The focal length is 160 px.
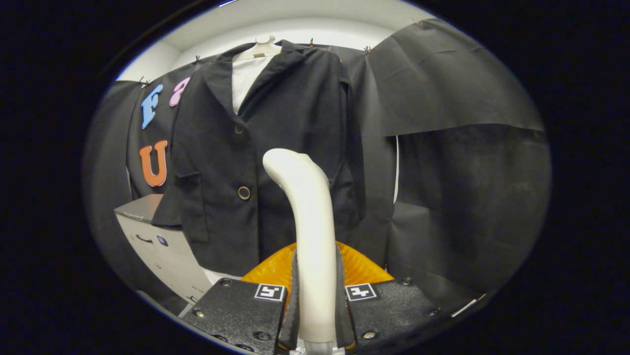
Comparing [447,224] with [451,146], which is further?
[447,224]

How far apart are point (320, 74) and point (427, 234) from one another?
0.82 meters

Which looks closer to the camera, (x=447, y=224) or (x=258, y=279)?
(x=258, y=279)

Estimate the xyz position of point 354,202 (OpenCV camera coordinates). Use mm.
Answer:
(62, 47, 276)

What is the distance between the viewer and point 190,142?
21.1cm

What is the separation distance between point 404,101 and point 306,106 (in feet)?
1.83

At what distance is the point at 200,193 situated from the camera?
21.6 centimetres

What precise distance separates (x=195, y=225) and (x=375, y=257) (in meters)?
0.93

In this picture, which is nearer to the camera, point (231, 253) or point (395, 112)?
point (231, 253)

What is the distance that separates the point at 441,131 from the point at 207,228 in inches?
30.04

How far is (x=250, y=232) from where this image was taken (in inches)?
9.05

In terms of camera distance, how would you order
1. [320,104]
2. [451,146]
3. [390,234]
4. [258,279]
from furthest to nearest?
[390,234], [451,146], [320,104], [258,279]

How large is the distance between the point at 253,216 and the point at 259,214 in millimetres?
12

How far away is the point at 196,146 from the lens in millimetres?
213

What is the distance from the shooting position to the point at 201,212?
21.5 cm

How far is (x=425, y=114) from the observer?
1.514ft

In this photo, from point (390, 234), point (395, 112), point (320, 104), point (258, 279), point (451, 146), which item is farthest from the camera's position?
point (390, 234)

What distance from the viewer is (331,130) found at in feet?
0.88

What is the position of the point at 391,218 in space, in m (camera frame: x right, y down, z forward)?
(0.387, 0.238, 0.767)

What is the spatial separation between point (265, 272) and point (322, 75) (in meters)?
0.37

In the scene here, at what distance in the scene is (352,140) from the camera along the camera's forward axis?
0.969 feet

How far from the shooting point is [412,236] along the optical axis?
2.152ft

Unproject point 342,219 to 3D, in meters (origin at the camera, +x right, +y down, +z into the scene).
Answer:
(0.040, 0.079, 0.270)
